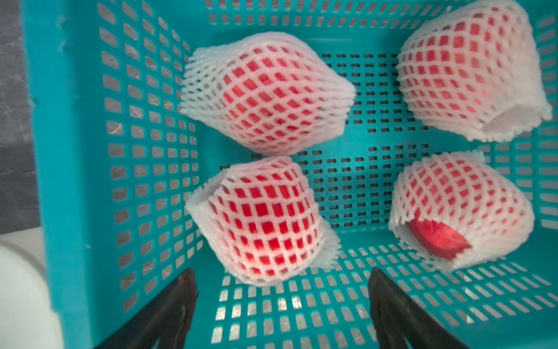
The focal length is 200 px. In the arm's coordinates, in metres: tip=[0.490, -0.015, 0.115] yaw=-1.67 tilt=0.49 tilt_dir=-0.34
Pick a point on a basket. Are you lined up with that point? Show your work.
Basket: pixel (76, 151)
Spot straight below the gripper: (276, 260)
Offset right in the picture ≈ -0.088 m
Offset up in the picture ≈ 0.057 m
Picture right, in the arm's axes = (cos(yaw), sin(yaw)) = (cos(-1.67), sin(-1.67)) = (-0.099, -0.995)
Picture up, in the arm's axes = (-sin(yaw), cos(yaw)) = (0.995, -0.099)
Move = offset right × picture right + offset up × picture up = -0.088 × (-0.099, -0.995) + 0.057 × (0.995, -0.099) = (0.065, 0.082) m
Target = tip + move = (0.490, -0.015) + (0.065, 0.082) = (0.555, 0.067) m
Length of the move = √(0.065² + 0.082²) = 0.105 m
Lined up (within 0.02 m)? 0.105 ≥ 0.02, so no
